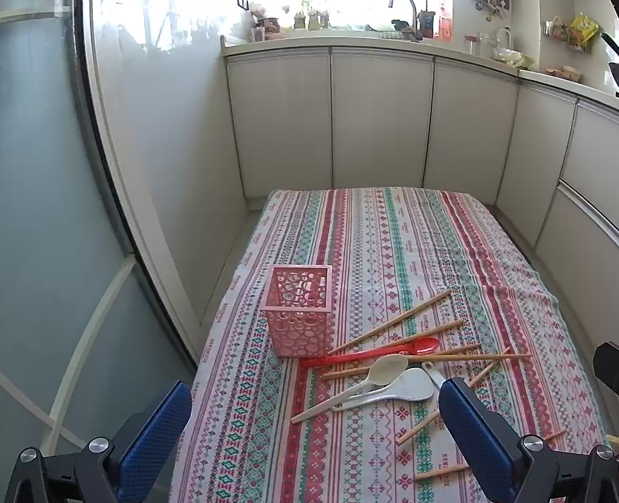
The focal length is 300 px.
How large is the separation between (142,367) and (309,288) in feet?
0.929

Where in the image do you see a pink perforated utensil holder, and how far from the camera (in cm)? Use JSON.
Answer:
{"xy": [299, 311], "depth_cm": 31.6}

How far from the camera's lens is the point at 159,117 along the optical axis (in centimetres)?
60.9

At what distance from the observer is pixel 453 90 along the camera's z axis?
98.6 centimetres

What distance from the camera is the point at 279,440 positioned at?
0.935 ft

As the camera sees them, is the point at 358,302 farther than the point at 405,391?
Yes

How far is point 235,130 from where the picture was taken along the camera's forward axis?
116.7 centimetres

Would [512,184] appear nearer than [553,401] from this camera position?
No

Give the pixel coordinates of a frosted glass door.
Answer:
(0, 246)

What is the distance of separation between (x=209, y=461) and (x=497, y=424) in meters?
0.315

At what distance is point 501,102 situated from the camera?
38.26 inches

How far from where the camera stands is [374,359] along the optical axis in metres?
0.372

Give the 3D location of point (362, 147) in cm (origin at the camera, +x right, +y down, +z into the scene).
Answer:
(21.4, -43.8, 117.9)

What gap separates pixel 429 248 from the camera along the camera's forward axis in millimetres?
580

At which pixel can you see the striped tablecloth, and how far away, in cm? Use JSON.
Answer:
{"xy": [363, 497], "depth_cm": 22.5}

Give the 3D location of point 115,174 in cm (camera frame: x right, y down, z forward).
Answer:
(-24.7, -10.9, 31.7)

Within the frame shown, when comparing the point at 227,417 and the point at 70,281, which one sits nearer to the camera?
the point at 70,281

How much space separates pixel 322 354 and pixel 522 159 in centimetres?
120.9

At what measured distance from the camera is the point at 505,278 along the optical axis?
1.623 feet

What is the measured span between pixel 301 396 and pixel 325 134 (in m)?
1.058

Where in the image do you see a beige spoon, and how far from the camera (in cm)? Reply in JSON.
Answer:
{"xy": [385, 372], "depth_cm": 34.6}
